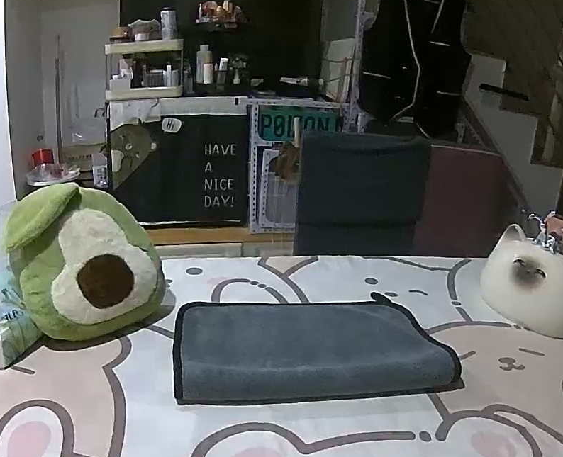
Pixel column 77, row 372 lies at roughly 0.526 m from the camera.
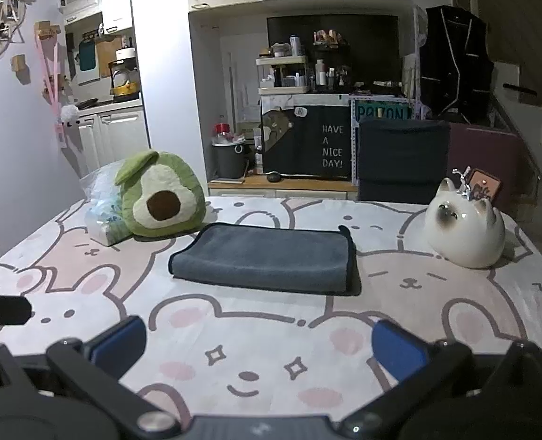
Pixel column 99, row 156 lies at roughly 2.649 m from the camera.
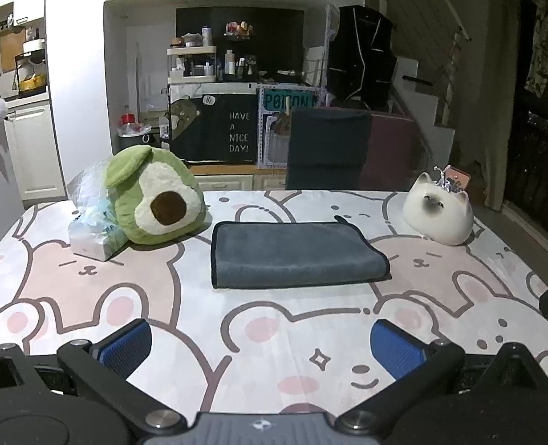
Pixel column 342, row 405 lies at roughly 0.340 m from the camera.
